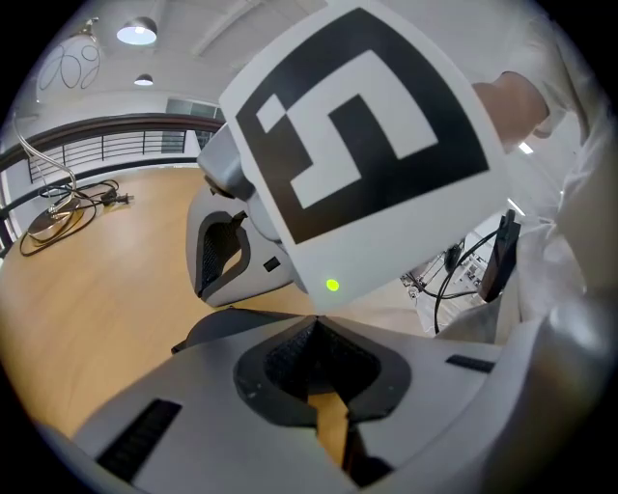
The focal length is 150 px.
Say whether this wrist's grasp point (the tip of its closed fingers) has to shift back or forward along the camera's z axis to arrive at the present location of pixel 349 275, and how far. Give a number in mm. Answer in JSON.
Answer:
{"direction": "back", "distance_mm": 65}

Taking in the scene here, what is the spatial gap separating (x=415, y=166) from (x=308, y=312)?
0.188 meters

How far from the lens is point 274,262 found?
104 millimetres

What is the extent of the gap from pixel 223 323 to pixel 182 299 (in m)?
0.083

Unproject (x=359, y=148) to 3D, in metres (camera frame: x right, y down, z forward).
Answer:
(0.012, -0.024, 0.031)

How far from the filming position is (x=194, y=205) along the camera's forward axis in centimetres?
10.6

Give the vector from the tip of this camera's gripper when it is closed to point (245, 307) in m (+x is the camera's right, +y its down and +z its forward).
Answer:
(-0.085, 0.018, 0.042)

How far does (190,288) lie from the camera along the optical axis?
139 millimetres

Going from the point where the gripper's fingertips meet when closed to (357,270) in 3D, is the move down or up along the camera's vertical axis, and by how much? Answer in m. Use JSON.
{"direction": "up", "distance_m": 0.046}

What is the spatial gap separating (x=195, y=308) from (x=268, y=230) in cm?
13.4

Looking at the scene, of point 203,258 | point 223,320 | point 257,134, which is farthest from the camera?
point 203,258

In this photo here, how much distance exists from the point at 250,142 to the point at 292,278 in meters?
0.085

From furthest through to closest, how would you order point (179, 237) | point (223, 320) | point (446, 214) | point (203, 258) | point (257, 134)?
1. point (179, 237)
2. point (203, 258)
3. point (223, 320)
4. point (257, 134)
5. point (446, 214)

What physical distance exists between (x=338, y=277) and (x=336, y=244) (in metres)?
0.012

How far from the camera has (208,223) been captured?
4.23 inches

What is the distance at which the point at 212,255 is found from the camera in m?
0.125

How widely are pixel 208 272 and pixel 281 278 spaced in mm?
82

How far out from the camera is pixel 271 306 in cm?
16.7

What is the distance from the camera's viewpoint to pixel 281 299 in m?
0.180

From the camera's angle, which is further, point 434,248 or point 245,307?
point 245,307

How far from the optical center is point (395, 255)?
0.114 feet

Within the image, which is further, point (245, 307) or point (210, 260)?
point (245, 307)

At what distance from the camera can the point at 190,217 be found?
0.356 feet

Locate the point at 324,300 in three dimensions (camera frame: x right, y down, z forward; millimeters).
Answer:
(5, 21, 54)

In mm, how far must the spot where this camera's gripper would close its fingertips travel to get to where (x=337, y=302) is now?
66

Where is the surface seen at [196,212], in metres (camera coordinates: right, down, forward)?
(-0.102, -0.029, 0.107)

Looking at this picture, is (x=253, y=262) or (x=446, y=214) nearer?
(x=446, y=214)
